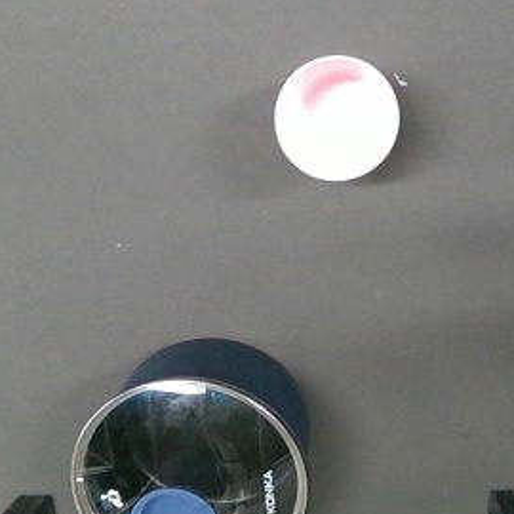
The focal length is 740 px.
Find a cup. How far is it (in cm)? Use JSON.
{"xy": [336, 117], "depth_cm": 48.0}
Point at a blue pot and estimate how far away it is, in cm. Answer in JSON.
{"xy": [193, 455], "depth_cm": 52.9}
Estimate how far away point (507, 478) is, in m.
0.607
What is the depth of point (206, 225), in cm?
55.4
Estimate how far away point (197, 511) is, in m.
0.483
